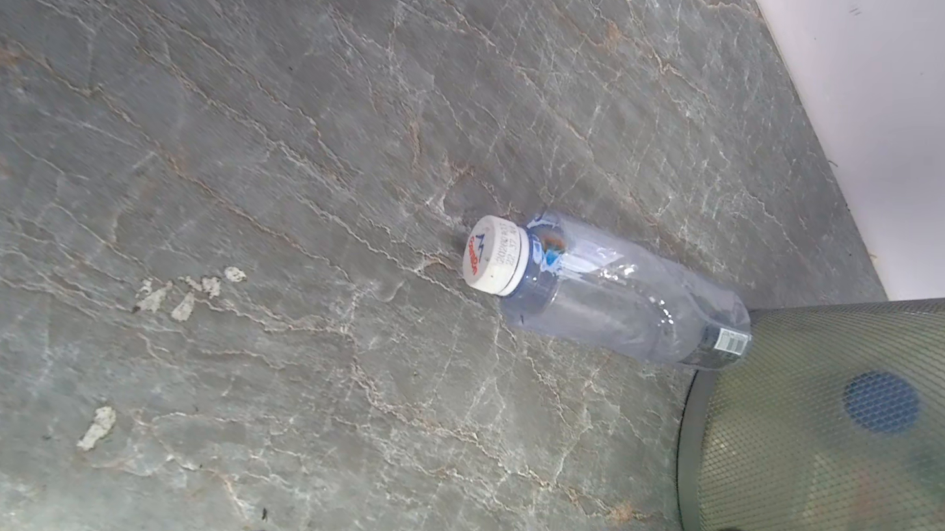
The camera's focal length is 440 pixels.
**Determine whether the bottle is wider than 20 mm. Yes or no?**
Yes.

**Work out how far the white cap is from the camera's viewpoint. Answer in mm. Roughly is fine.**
Close to 189 mm.

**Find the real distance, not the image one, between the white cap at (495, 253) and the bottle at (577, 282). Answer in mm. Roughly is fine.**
Looks like 40 mm.

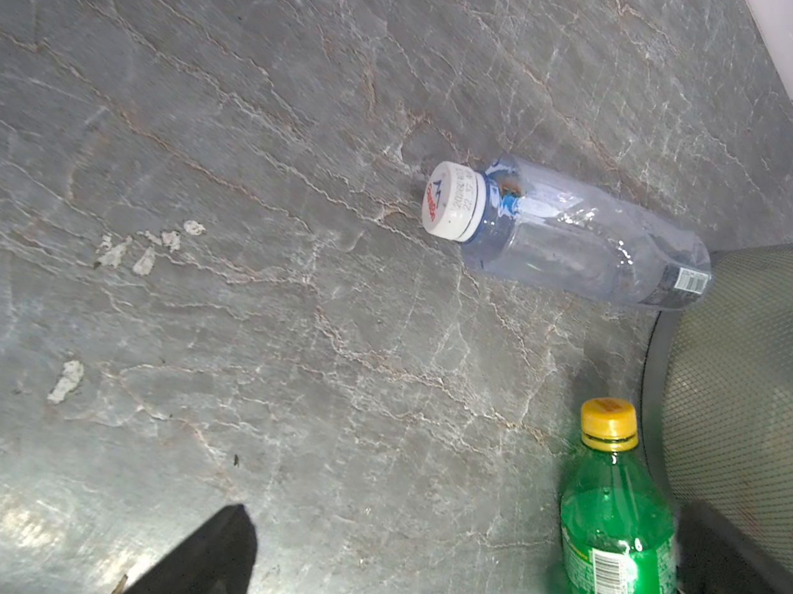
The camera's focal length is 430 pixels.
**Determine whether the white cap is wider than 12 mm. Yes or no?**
Yes.

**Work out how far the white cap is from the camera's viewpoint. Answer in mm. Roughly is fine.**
Close to 186 mm.

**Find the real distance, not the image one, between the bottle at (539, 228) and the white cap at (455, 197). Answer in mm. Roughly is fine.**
Looks like 41 mm.

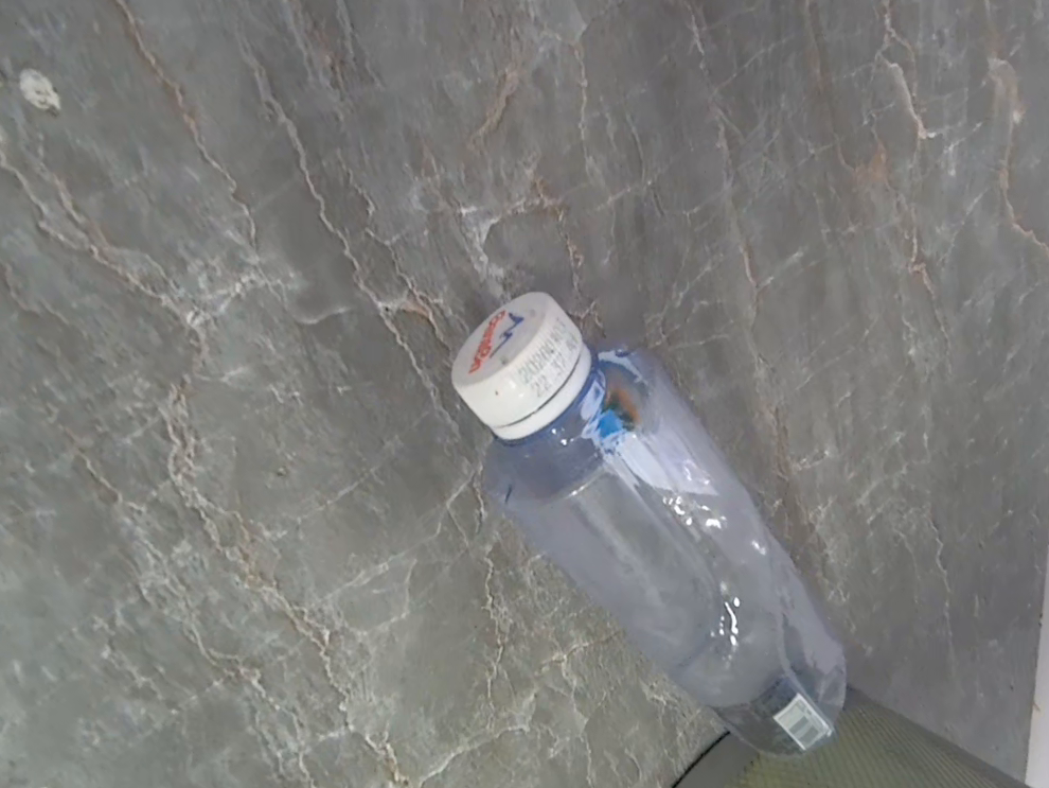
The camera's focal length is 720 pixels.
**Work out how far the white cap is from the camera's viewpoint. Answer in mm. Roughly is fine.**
Close to 164 mm.

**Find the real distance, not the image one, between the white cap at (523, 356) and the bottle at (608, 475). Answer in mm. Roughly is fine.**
Looks like 34 mm.

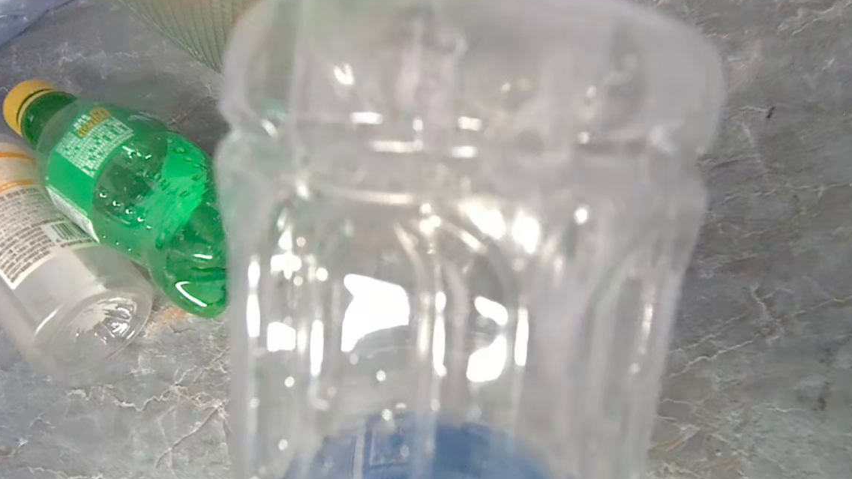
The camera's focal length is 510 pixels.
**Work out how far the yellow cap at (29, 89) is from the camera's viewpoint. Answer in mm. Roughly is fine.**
Close to 260 mm.

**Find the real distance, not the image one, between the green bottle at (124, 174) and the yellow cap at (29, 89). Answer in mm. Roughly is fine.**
Looks like 97 mm.

